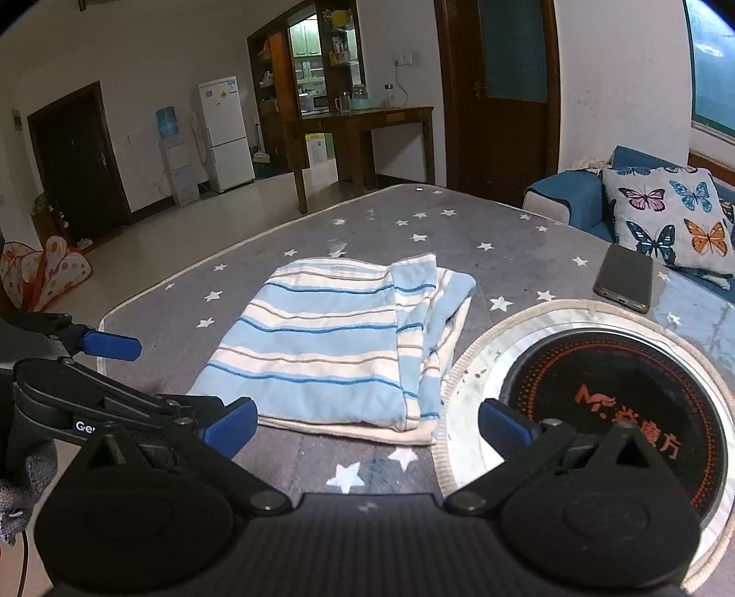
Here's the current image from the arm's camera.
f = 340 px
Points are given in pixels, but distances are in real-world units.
**Question:** How far is point <360, 360> located from point <478, 294>?
**Answer:** 17.4 centimeters.

**Question:** Am I right that point <86, 273> is closer to the camera than the phone at <625, 278>, or not? Yes or no?
**Answer:** No.

**Question:** Is it point <404, 175> or the round black induction hob at <616, 404> that's closer to the camera?
**Answer:** The round black induction hob at <616, 404>.

**Question:** Depth estimate for point <360, 360>, please.
**Answer:** 26.7 centimeters.

**Question:** Point <478, 294>: more than 60 centimeters from the lens or not? Yes or no?
**Answer:** No.

**Question:** Point <446, 525> further away than point <506, 208>? Yes or no?
**Answer:** No.

**Question:** i need the depth for point <483, 207>
**Answer:** 58.0 centimeters.

